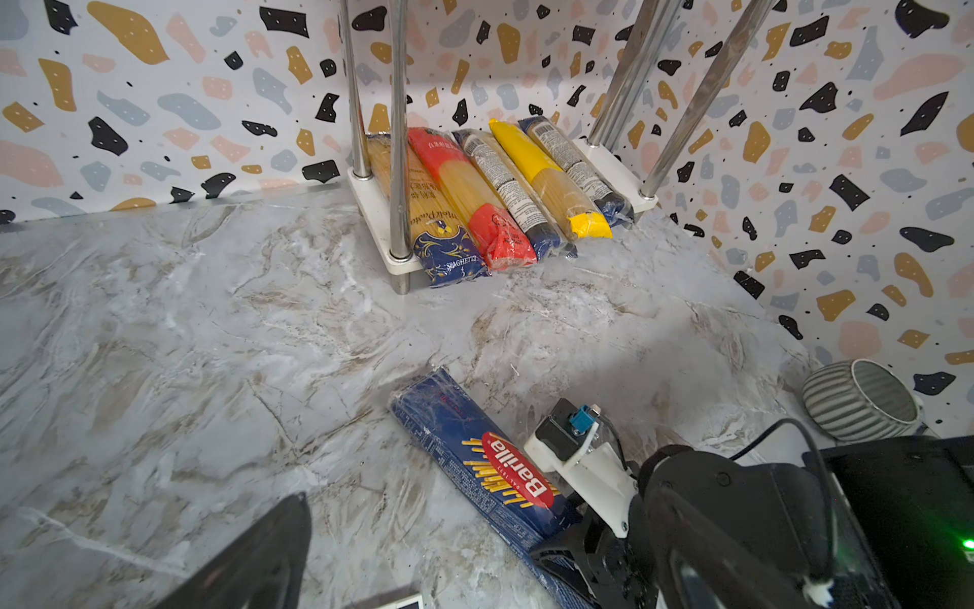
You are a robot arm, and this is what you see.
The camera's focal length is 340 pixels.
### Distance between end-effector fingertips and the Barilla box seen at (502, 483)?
23.7 cm

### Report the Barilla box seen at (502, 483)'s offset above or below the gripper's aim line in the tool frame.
down by 17.6 cm

